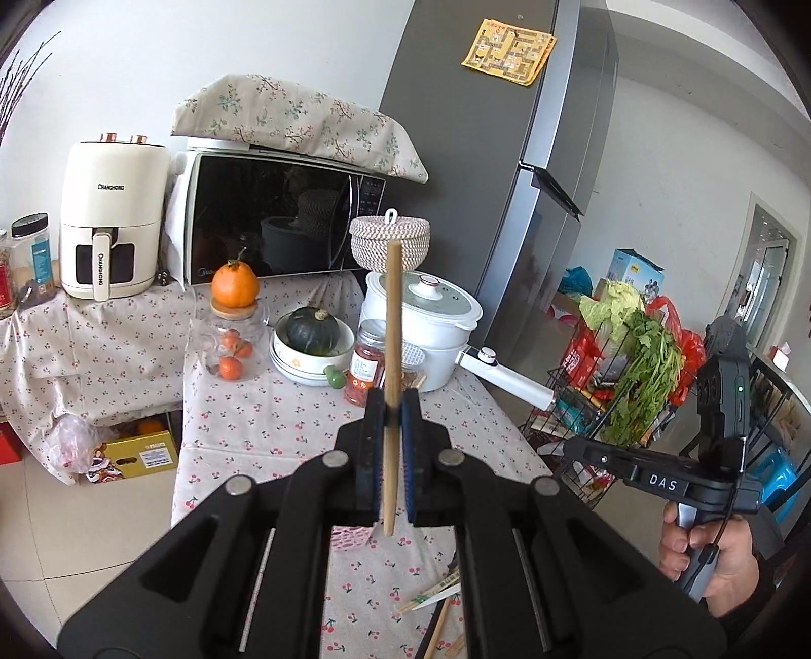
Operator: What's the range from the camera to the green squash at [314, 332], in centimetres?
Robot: 53.1 cm
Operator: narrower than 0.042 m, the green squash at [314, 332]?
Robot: no
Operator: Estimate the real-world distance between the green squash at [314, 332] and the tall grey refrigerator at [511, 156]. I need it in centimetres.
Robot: 62.4 cm
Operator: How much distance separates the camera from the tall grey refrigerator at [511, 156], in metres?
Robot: 0.663 m
